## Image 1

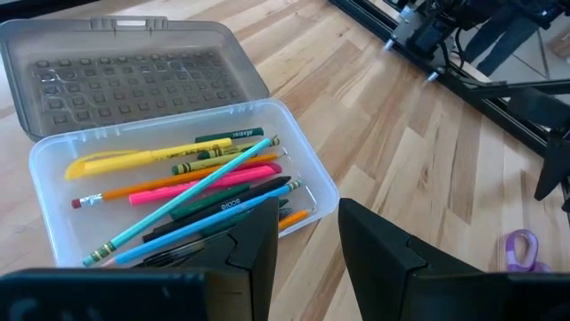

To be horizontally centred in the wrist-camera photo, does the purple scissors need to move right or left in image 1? Left.
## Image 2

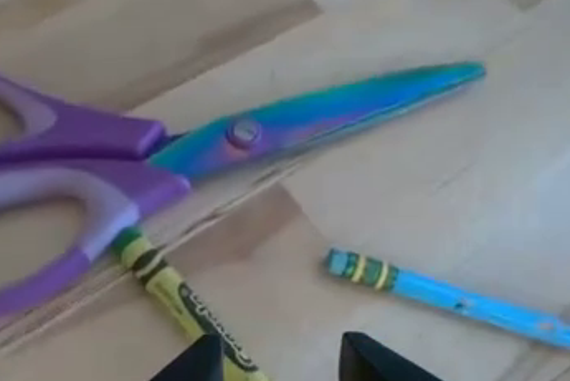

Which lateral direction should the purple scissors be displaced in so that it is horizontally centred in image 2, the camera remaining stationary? Right.
